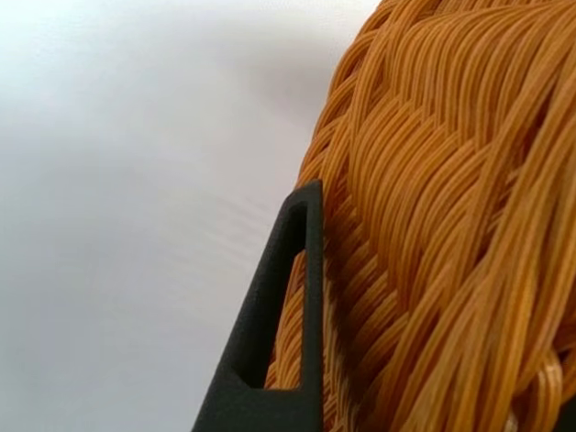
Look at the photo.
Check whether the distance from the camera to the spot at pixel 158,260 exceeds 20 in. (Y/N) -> N
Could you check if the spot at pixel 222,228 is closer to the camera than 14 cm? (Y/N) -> N
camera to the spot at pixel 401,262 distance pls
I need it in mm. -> 87 mm
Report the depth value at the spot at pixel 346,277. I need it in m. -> 0.103 m
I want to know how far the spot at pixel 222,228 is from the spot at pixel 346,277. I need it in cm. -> 13.9 cm
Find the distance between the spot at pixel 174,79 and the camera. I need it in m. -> 0.217 m
